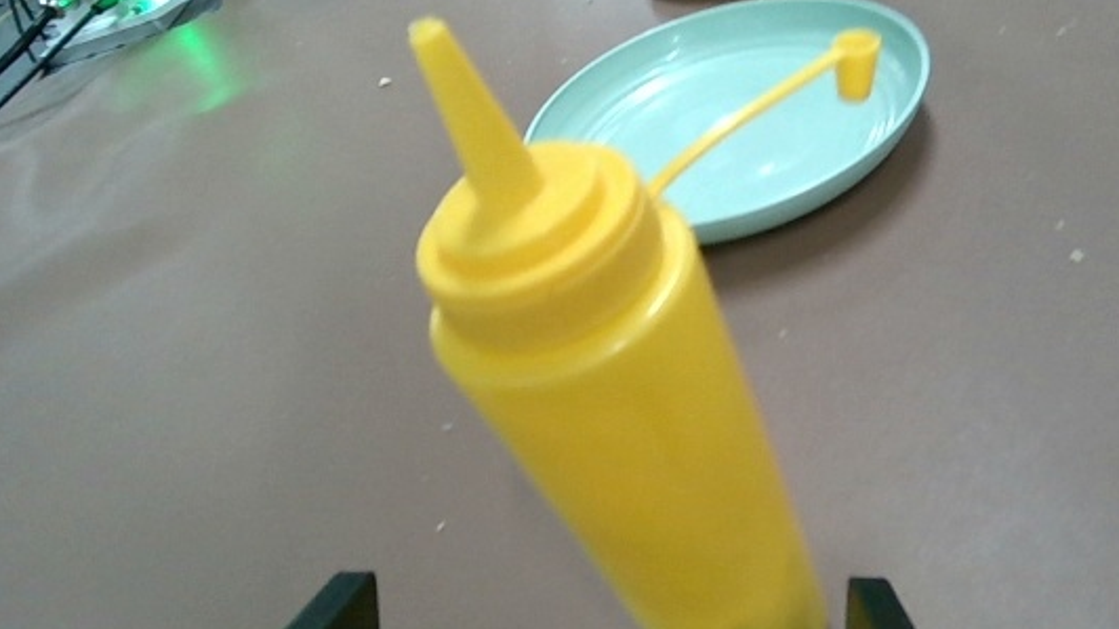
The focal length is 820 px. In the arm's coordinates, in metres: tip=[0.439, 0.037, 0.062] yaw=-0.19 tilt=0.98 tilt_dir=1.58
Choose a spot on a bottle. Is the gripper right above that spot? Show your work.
Bottle: at (608, 421)
Spot straight below the gripper: (620, 596)
Offset right in the image ≈ 0.016 m
Offset up in the image ≈ 0.000 m
Image right, in the arm's axes = (cos(yaw), sin(yaw)) = (cos(-0.19), sin(-0.19)) = (0.982, -0.189)
Image up, in the arm's axes = (-sin(yaw), cos(yaw)) = (0.189, 0.982)
Move = offset right × image right + offset up × image up = 0.016 × (0.982, -0.189) + 0.000 × (0.189, 0.982) = (0.016, -0.003) m
Target = tip + move = (0.439, 0.037) + (0.016, -0.003) = (0.455, 0.034) m
Distance to move = √(0.016² + (-0.003)²) = 0.016 m
Lined up (within 0.02 m)? 0.016 < 0.02, so yes
